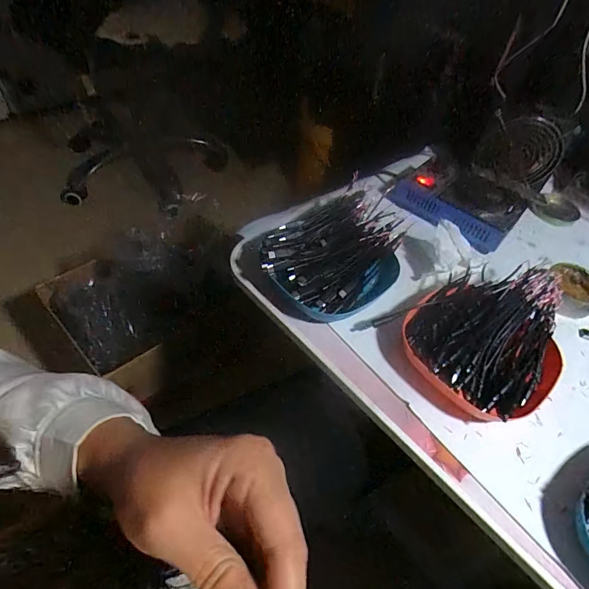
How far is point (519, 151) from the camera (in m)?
0.573
